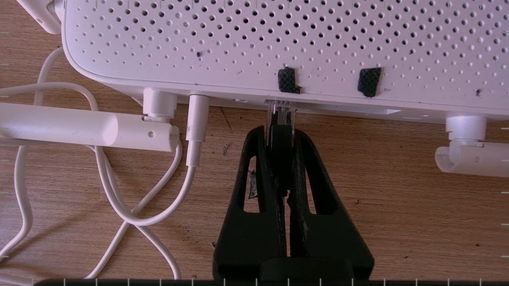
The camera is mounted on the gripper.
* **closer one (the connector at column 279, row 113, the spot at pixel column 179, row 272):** The connector at column 279, row 113.
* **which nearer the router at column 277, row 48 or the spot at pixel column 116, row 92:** The router at column 277, row 48.
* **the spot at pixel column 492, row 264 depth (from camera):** 15.7 cm.
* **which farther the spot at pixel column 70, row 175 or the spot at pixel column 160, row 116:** The spot at pixel column 70, row 175.
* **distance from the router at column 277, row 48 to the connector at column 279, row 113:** 2.9 cm.
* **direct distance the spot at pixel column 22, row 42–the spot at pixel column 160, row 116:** 10.5 cm.
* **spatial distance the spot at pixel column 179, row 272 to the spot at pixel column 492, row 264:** 18.4 cm.
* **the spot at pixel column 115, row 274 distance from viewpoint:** 15.1 cm.
